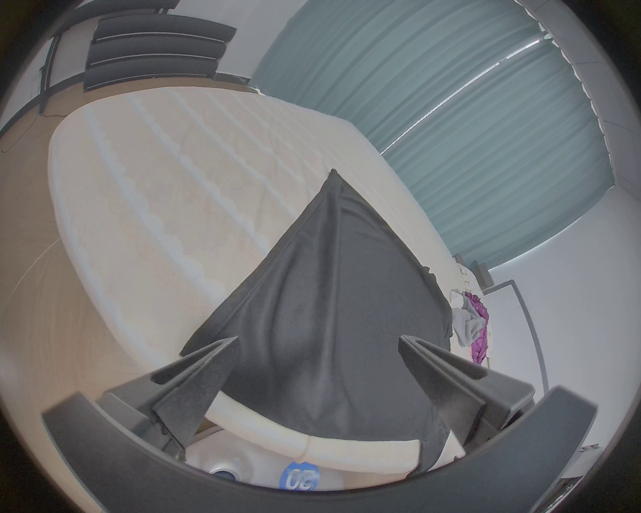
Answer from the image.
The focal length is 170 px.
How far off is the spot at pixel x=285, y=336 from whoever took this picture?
~6.2in
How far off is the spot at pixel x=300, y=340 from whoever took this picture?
~6.4in
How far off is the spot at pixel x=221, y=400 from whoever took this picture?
~4.1in
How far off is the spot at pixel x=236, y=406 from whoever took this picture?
~4.2in
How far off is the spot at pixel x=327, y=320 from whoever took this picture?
~7.7in
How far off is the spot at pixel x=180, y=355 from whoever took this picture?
~4.0in
